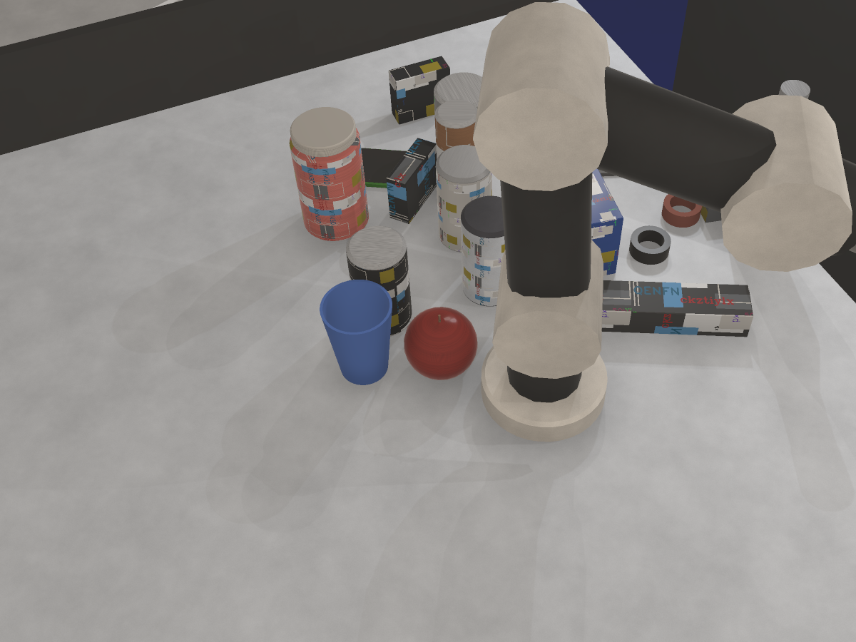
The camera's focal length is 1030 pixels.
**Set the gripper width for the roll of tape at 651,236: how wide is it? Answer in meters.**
0.05 meters

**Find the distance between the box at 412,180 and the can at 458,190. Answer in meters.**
0.10 meters

